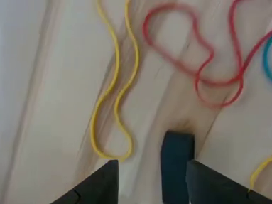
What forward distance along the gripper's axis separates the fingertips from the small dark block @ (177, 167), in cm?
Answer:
4.8 cm
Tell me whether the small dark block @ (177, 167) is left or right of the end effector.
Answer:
right
